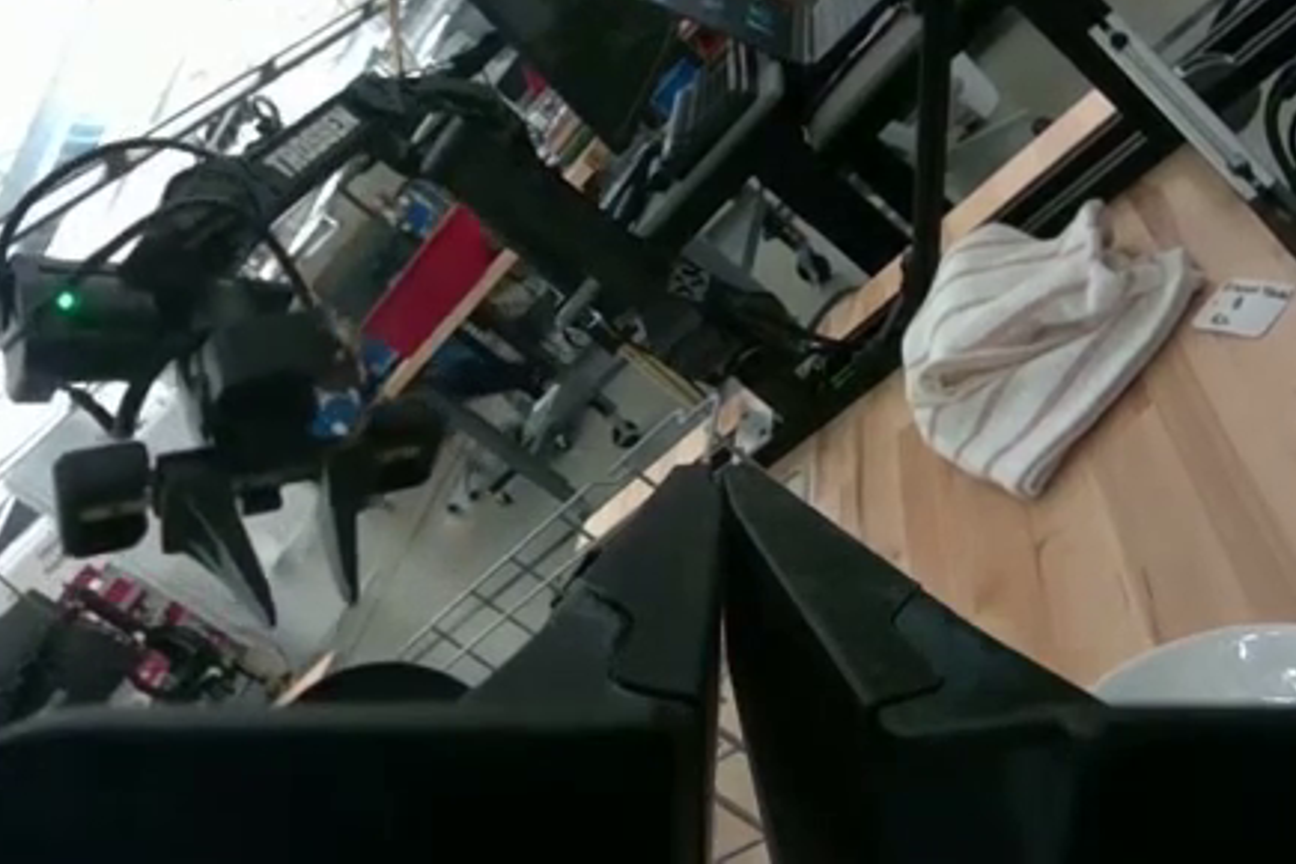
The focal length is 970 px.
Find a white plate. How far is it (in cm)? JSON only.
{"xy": [1249, 665], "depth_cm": 36.3}
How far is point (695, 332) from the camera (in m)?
0.808
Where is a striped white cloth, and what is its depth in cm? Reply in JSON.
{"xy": [1044, 326], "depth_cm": 59.7}
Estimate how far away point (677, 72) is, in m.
1.505
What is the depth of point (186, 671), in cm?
297.5
